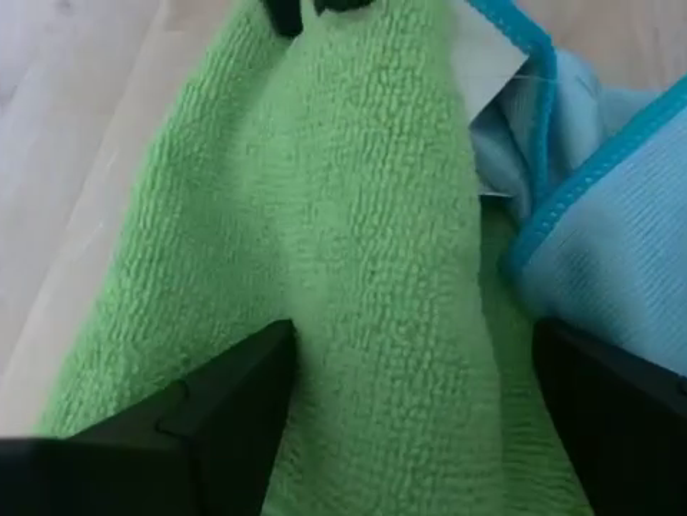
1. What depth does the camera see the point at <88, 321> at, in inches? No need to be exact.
~4 inches
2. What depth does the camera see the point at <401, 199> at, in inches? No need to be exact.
~4 inches
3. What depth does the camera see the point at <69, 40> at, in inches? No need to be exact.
~7 inches
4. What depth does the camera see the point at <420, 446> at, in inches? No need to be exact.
~3 inches
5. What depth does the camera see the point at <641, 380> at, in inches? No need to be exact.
~3 inches
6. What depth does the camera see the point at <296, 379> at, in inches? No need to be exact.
~4 inches
